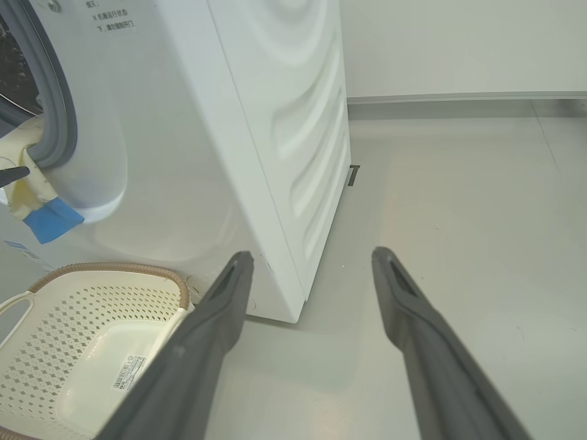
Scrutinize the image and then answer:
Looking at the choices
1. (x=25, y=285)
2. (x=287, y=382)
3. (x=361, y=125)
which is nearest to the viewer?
(x=287, y=382)

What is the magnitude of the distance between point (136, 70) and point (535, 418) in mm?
554

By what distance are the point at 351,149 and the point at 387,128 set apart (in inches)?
5.61

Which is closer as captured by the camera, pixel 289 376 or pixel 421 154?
pixel 289 376

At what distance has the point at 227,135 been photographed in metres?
0.255

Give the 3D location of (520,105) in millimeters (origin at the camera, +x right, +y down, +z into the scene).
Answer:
(665, -336, 822)

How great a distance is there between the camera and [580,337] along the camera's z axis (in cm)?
39.2

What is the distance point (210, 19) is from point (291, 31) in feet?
0.496

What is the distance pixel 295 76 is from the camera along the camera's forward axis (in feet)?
1.192

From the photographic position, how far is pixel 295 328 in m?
0.494

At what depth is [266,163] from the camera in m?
0.320

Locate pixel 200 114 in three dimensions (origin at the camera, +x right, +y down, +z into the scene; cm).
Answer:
(-6.7, -7.7, 22.6)

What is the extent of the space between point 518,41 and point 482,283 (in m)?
0.597

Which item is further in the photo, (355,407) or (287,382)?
(287,382)

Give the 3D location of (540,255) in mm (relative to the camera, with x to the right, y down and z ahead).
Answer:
(434, 63, 493)

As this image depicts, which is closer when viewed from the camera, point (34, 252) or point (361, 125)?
point (34, 252)

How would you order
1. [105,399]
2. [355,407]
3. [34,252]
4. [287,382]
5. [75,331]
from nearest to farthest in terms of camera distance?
[355,407] < [287,382] < [105,399] < [75,331] < [34,252]

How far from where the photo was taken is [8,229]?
0.546 m

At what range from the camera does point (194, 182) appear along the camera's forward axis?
286mm

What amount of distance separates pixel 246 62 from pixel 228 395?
44.0 cm

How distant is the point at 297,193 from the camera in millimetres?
420

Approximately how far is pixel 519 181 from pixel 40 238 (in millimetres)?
865

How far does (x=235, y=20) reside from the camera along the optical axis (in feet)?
0.799
